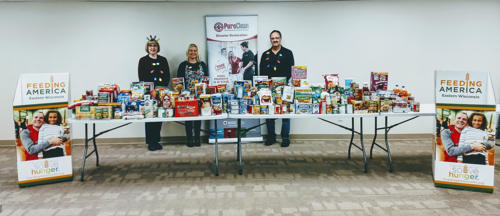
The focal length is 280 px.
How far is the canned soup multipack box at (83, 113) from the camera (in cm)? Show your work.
Opposite edges: (75, 112), (93, 112)
Real span ≈ 18.9 cm
Span in pixels = 93 - 75 = 18 px
Distance = focal length * real span / span in pixels = 280 * 18.9 / 18 = 294.0 cm
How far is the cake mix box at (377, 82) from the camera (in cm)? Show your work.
Opposite edges: (375, 72), (375, 91)
Real span ≈ 22.9 cm
Span in pixels = 91 - 72 = 19 px
Distance = focal length * real span / span in pixels = 280 * 22.9 / 19 = 337.5 cm
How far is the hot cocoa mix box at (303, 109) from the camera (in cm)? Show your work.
Opposite edges: (295, 108), (311, 108)
Real span ≈ 17.9 cm
Span in pixels = 311 - 295 = 16 px
Distance = focal length * real span / span in pixels = 280 * 17.9 / 16 = 313.2 cm
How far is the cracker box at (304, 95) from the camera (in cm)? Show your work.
Opposite edges: (294, 95), (311, 95)
Real span ≈ 19.6 cm
Span in pixels = 311 - 294 = 17 px
Distance = focal length * real span / span in pixels = 280 * 19.6 / 17 = 322.8 cm
